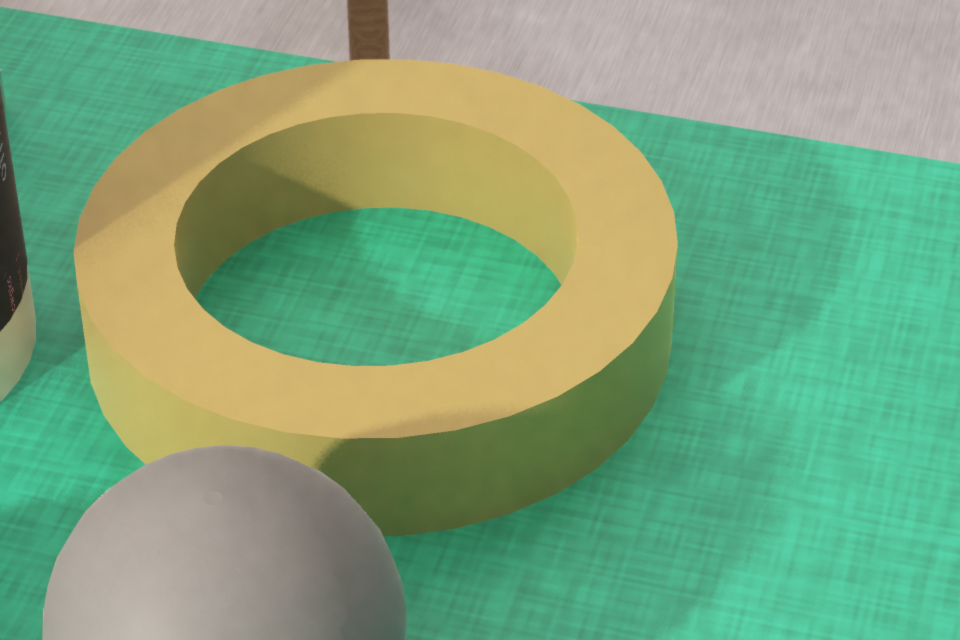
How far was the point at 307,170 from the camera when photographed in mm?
518

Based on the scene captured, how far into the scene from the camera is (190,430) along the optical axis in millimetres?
453

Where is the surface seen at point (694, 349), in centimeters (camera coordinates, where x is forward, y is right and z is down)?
(49.5, 4.1, 0.6)

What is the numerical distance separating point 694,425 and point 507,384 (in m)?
0.045

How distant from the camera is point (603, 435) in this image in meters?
0.466

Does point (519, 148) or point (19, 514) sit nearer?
point (19, 514)

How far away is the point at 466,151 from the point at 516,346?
0.068 metres

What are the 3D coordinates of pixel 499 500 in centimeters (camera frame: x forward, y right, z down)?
(45.8, 0.3, 3.2)

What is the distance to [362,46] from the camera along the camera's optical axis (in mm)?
1761

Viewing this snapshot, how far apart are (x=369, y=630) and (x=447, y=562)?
6.7 centimetres

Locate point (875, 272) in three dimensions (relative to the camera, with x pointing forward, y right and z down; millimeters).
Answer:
(512, 79, -9)

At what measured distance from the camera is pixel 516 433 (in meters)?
0.449

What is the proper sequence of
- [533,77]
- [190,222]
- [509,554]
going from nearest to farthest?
[509,554] < [190,222] < [533,77]

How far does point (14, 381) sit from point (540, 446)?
105 millimetres

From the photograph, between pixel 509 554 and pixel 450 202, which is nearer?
pixel 509 554

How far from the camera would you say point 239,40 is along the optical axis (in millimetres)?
1940

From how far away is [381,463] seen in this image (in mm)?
445

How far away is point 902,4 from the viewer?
1973 mm

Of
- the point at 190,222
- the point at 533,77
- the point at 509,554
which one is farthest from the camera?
the point at 533,77

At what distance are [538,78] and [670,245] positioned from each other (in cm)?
143.0

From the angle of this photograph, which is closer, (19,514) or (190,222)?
(19,514)

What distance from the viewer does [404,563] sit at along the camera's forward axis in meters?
0.452
